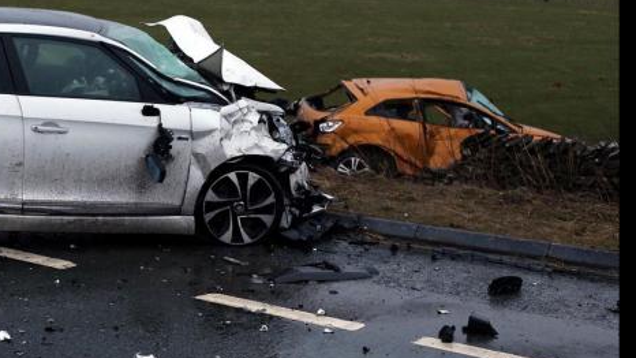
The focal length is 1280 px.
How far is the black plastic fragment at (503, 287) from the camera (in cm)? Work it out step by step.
Endpoints: (488, 286), (522, 284)
Physical size: about 23.8 cm
Size in pixels = sqrt((522 - 488)^2 + (286 - 284)^2) = 34 px
Distance = focal length * physical size / size in pixels = 1280 * 23.8 / 34 = 896.0 cm
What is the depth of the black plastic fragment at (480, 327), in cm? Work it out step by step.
Endpoints: (465, 324), (498, 334)
Physical size: about 21.1 cm
Size in pixels = sqrt((498 - 465)^2 + (334 - 324)^2) = 34 px
Distance = focal length * physical size / size in pixels = 1280 * 21.1 / 34 = 794.4 cm
